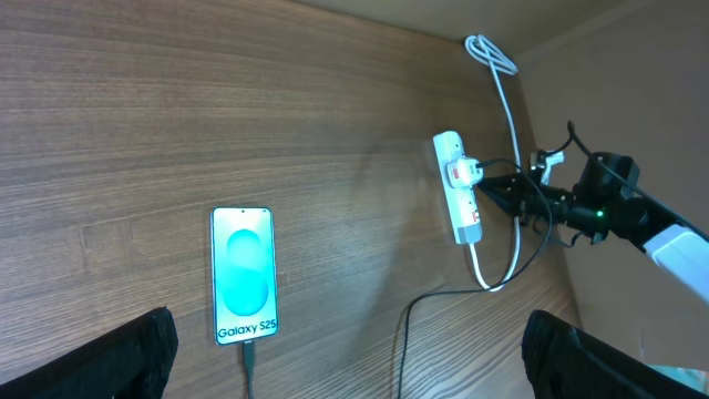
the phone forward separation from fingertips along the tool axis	235 mm
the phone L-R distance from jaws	119 mm to the left
